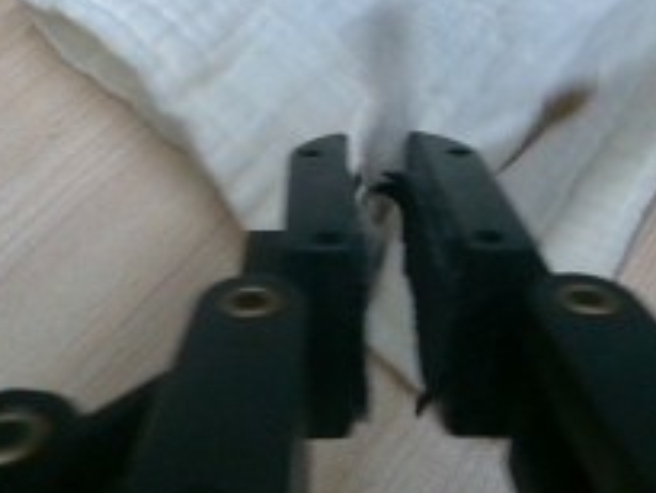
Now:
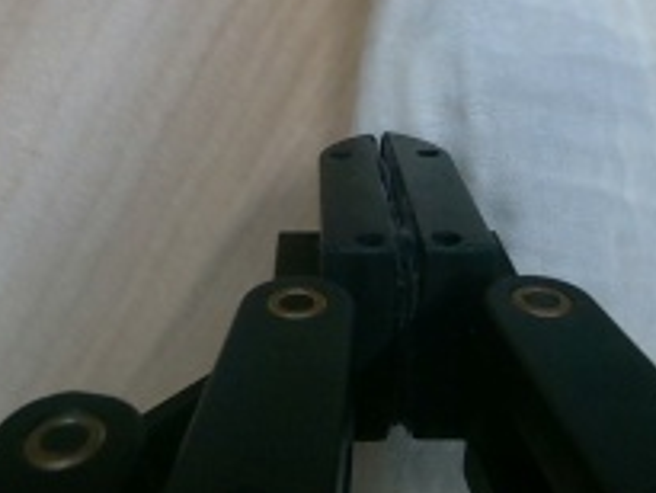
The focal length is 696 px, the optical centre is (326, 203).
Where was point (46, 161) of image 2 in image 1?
out of view
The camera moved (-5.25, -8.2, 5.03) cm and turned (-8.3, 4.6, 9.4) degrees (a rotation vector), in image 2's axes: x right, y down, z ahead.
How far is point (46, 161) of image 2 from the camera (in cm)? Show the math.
In image 1: out of view, so can't triangulate
Depth by eye ~ 11.0 cm
